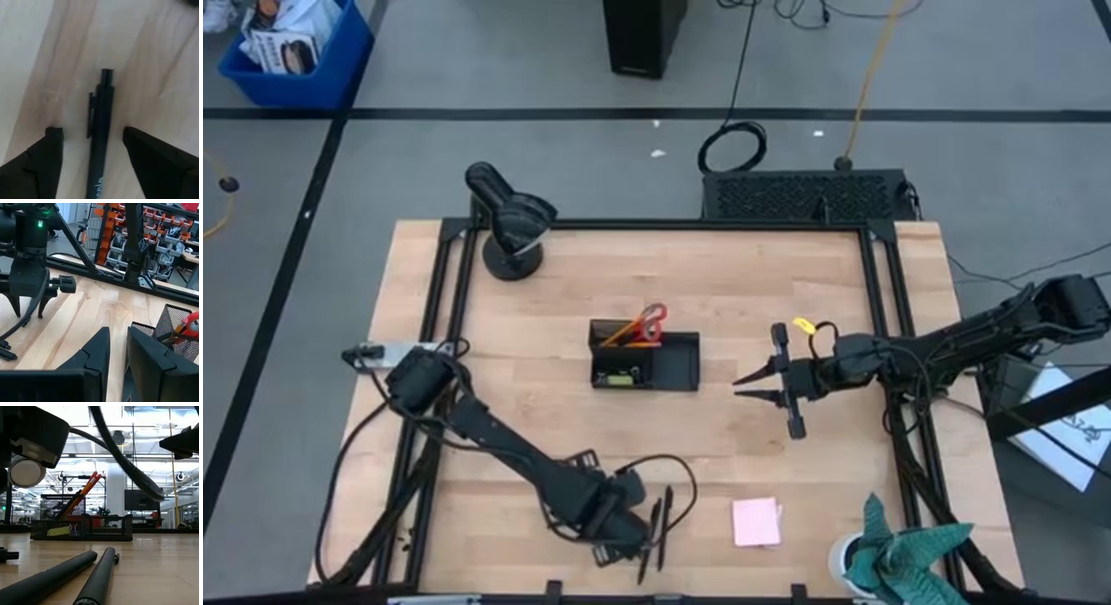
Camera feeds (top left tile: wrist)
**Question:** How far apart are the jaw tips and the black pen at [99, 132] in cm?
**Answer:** 3 cm.

